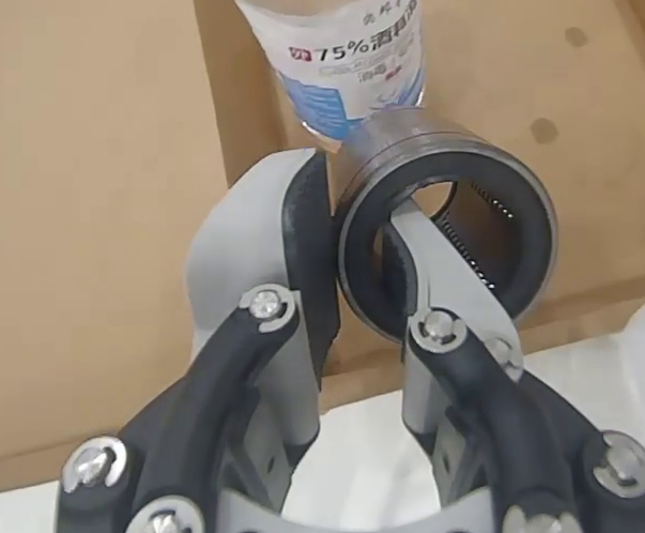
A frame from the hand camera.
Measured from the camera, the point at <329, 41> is 15.6 cm away.
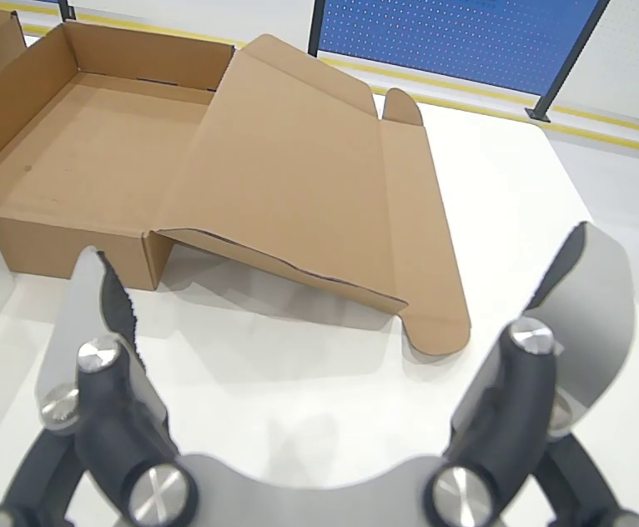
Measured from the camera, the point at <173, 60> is 47.7 cm away.
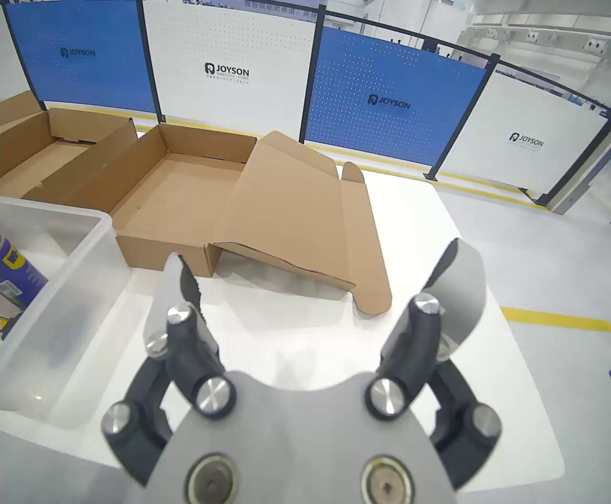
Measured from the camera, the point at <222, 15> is 169.3 cm away.
